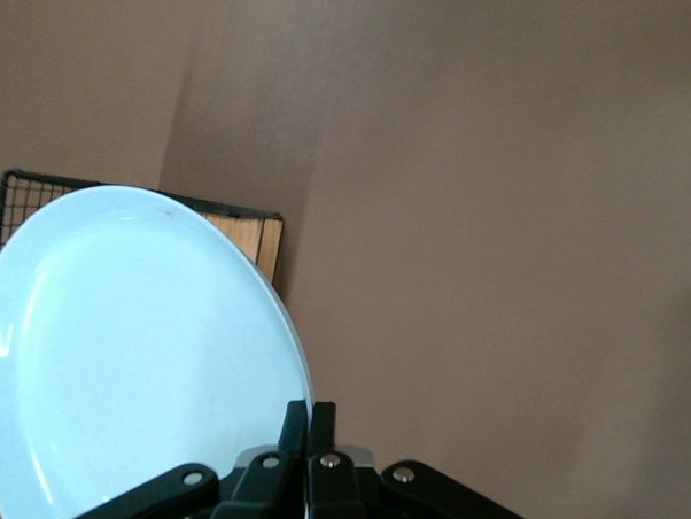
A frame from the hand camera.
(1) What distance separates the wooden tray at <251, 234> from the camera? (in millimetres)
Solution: 381 millimetres
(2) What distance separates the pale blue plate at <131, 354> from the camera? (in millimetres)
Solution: 188 millimetres
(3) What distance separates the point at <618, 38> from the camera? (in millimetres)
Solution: 529 millimetres
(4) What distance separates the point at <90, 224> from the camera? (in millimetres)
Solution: 183 millimetres
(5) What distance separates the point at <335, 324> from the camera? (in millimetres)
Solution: 555 millimetres
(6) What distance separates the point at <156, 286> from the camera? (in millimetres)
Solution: 181 millimetres
